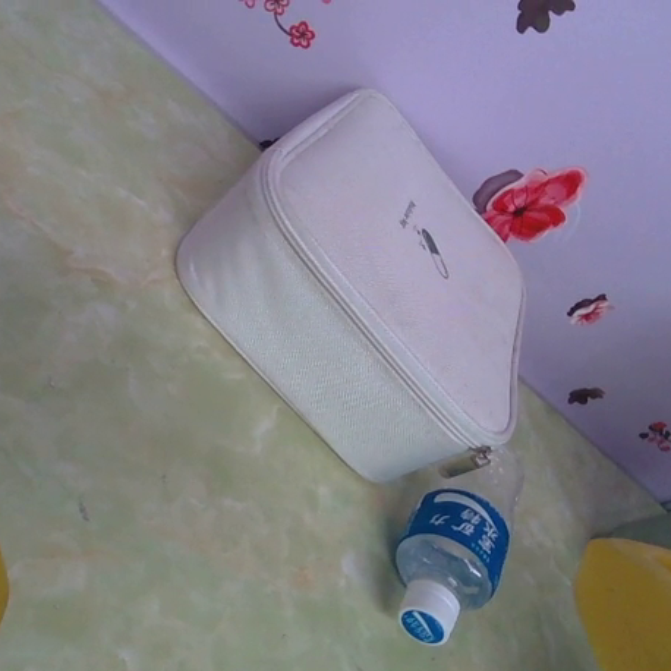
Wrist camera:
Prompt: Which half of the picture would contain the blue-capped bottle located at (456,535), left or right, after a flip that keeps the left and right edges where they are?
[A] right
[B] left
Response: A

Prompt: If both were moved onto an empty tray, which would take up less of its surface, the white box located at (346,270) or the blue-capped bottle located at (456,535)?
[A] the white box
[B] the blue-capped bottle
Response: B

